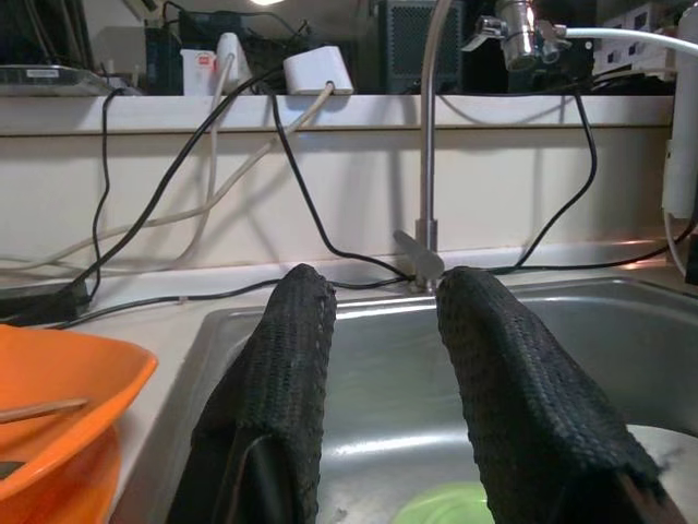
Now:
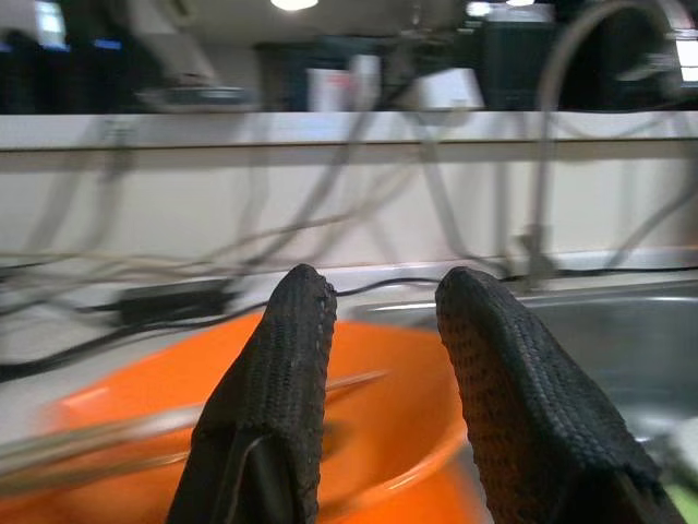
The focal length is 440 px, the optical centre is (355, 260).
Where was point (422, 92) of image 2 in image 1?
[291, 73]
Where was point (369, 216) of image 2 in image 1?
[246, 211]
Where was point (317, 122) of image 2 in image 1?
[176, 108]
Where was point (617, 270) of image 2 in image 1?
[523, 267]
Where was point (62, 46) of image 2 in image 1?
out of view
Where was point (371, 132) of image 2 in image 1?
[234, 118]
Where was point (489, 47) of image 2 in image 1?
[385, 28]
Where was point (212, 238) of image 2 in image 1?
[63, 236]
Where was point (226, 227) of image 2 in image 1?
[79, 224]
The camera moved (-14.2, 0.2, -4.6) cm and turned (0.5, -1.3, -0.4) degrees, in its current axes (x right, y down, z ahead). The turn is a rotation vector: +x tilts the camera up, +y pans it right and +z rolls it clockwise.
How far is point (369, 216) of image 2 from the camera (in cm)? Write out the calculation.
Same point in image 1: (246, 211)
Lens distortion: small
Corrected for the turn = (246, 211) rotated by (-0.5, 1.3, 0.4) degrees = (257, 214)
Disparity in x = 257 - 369 = -112 px
Pixels from centre = 257 - 355 = -98 px
Depth = (focal length × move right - pixels from centre × move ahead) / disparity = (440 × (-14.2) - (-98) × (-4.6)) / (-112) = (-6248 - 450.8) / (-112) = -6698.8 / (-112) = 59.8 cm
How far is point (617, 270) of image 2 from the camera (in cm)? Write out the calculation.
Same point in image 1: (523, 267)
Lens distortion: small
Corrected for the turn = (523, 267) rotated by (-0.5, 1.3, 0.4) degrees = (535, 272)
Disparity in x = 535 - 617 = -82 px
Pixels from centre = 535 - 355 = 180 px
Depth = (focal length × move right - pixels from centre × move ahead) / disparity = (440 × (-14.2) - 180 × (-4.6)) / (-82) = (-6248 - (-828)) / (-82) = -5420 / (-82) = 66.1 cm
